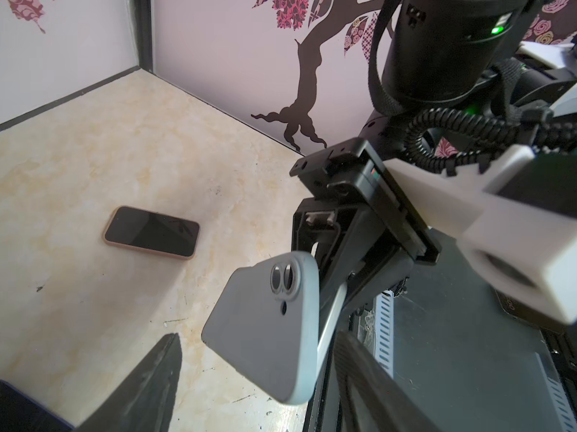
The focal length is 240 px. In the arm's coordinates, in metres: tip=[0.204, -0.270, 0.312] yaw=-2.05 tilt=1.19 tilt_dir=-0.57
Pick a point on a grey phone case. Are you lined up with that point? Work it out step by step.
Grey phone case: pixel (280, 313)
Where the gripper would land if lowered vertically: (200, 408)
Error right in the image ~ 0.023 m
Error up in the image ~ 0.025 m
Image right, in the arm's axes = (cos(yaw), sin(yaw)) = (cos(-2.05), sin(-2.05)) = (-0.461, -0.887)
Image up, in the arm's axes = (-sin(yaw), cos(yaw)) = (0.887, -0.461)
Move = error right * image right + error up * image up = 0.023 * (-0.461, -0.887) + 0.025 * (0.887, -0.461) = (0.012, -0.032) m
Target = tip + move = (0.204, -0.270) + (0.012, -0.032) = (0.216, -0.302) m
Distance to move = sqrt(0.012**2 + (-0.032)**2) = 0.034 m
Lined up (within 0.02 m)? 0.034 >= 0.02, so no
